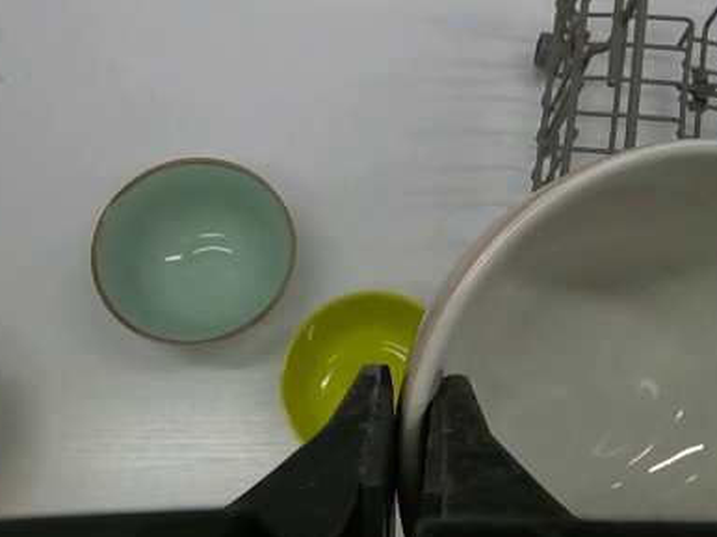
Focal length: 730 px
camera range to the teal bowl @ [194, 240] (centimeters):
47.8
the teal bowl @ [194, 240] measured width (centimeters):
12.0
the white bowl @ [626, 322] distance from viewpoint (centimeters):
18.2
